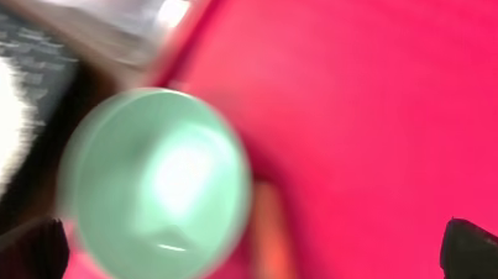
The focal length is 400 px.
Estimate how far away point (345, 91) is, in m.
0.270
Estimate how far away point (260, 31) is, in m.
0.295
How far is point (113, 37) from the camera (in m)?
0.325
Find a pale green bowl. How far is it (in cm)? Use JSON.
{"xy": [155, 173], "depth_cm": 28.9}
